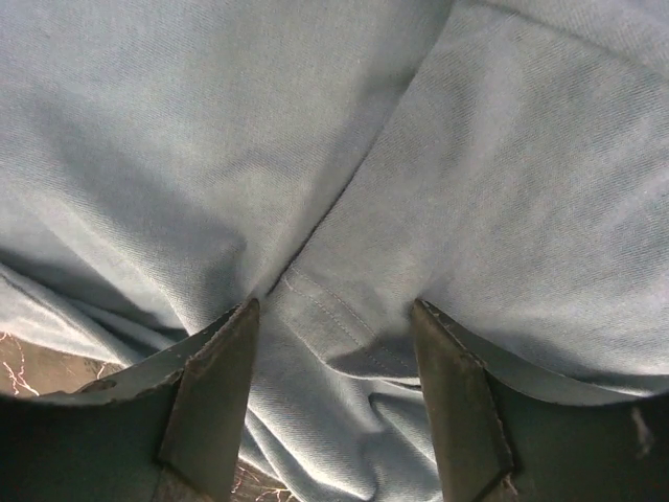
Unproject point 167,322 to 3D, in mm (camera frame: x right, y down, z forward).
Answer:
(-72, 28, 172)

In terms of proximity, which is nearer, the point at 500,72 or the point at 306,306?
the point at 500,72

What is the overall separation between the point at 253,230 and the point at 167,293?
0.137 ft

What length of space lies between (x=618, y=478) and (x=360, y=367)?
0.120m

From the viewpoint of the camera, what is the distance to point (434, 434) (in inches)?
4.52

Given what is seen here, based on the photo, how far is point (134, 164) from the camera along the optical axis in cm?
14.0

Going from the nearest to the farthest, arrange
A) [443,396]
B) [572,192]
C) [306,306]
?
[443,396] → [572,192] → [306,306]

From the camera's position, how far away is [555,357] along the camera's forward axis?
0.151 meters

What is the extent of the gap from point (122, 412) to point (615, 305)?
14.9 centimetres

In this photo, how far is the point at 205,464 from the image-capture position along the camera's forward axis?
87mm

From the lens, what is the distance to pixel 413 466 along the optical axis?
18.1cm

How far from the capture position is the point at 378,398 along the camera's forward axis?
17.2cm

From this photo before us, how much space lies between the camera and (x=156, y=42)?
0.390 ft

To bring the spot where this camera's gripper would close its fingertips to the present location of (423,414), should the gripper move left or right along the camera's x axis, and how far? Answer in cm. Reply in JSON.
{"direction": "right", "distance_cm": 3.7}

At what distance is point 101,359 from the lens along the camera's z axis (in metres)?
0.174

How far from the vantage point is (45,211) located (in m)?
0.152

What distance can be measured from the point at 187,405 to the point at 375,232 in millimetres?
83

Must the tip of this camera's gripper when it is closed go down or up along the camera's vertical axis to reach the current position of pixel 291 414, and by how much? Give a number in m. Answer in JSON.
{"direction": "down", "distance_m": 0.046}

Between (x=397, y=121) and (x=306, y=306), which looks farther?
(x=306, y=306)

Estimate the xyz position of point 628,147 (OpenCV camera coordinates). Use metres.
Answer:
(0.082, -0.030, 0.114)

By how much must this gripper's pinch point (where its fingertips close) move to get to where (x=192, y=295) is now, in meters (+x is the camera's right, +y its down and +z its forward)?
(-0.053, -0.004, 0.004)

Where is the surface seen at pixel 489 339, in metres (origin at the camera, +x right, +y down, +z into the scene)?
(0.056, 0.031, 0.153)

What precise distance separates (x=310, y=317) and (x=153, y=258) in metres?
0.063

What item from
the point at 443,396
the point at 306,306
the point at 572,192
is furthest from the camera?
the point at 306,306

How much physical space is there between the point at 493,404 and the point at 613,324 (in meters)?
0.099

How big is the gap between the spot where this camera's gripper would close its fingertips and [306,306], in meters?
0.014

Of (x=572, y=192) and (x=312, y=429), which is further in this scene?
(x=312, y=429)
